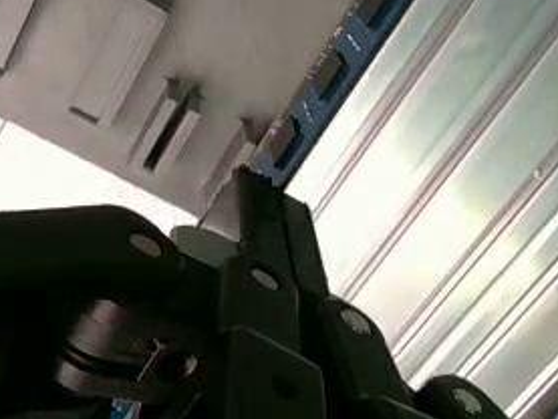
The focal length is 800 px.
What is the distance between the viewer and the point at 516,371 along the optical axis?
418 millimetres

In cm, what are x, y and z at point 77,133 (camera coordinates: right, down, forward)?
(-8.6, -3.2, 33.8)

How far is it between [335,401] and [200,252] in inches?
1.32

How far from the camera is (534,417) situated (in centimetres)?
43.0

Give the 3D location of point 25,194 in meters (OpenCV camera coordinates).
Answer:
(-0.115, -0.007, 0.355)

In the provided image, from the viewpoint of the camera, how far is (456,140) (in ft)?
1.187

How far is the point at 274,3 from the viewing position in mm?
324

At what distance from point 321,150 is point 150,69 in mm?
83

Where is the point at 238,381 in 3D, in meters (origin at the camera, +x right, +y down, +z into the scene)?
(-0.005, 0.020, 0.089)

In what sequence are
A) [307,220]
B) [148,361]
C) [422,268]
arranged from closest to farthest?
[148,361], [307,220], [422,268]

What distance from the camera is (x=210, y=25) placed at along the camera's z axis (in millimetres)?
325

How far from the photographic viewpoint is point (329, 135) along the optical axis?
0.356 meters

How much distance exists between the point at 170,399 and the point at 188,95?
9.35 inches

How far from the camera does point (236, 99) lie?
0.339m

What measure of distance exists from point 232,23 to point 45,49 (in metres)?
0.076

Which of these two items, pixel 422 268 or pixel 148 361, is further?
pixel 422 268

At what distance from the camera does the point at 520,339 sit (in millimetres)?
410

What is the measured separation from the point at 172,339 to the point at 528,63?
0.281 m

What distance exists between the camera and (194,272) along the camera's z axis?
0.119 metres

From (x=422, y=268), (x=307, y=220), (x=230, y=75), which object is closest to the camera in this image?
(x=307, y=220)

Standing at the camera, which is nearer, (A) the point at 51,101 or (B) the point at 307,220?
(B) the point at 307,220

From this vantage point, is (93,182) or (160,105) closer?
(160,105)

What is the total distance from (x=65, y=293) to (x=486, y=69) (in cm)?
28.5
